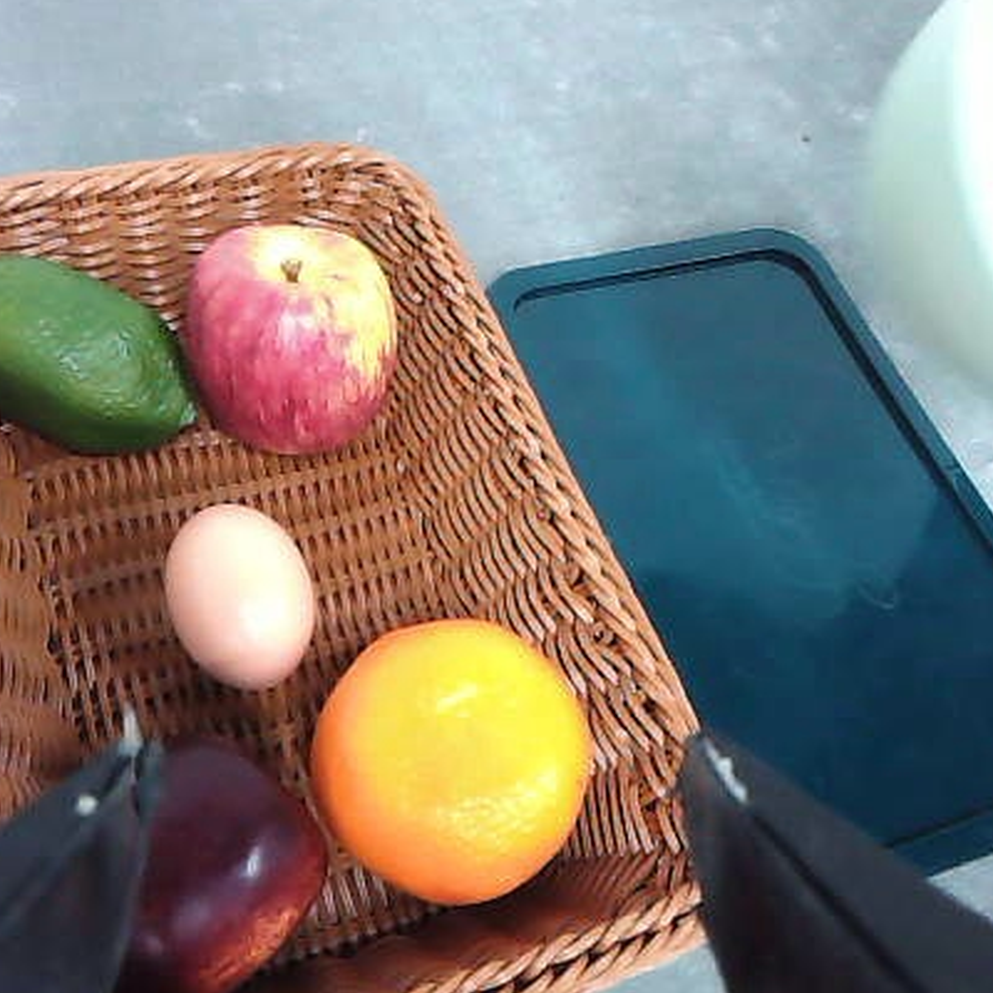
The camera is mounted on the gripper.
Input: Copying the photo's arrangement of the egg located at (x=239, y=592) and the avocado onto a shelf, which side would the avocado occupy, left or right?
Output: left
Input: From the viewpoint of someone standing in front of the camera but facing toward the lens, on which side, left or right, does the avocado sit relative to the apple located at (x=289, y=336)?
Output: right
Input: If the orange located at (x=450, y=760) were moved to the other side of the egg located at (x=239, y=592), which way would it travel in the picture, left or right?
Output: left
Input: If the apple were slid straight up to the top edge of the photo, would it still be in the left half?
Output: yes
